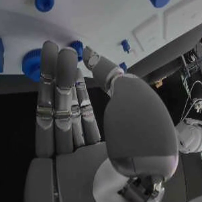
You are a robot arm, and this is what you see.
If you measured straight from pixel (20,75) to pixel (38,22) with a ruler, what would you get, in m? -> 0.113 meters
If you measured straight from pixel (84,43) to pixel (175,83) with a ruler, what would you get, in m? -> 3.092 meters
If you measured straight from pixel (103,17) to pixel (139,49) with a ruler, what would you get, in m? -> 0.147 meters
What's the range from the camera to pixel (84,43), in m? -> 0.129 meters
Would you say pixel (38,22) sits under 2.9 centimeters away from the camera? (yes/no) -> no
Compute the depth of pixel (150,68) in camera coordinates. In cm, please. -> 47.6 centimeters
